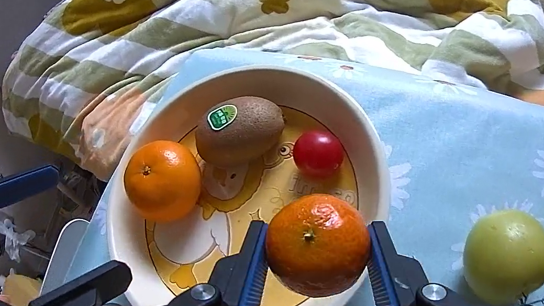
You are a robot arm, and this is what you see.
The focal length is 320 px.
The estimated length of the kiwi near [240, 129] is 6.4 centimetres.
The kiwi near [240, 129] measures 4.5 centimetres across.
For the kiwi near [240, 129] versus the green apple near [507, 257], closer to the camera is the green apple.
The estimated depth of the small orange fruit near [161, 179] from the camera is 18.9 centimetres.
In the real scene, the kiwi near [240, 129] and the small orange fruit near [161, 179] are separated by 6.1 centimetres, point to point.
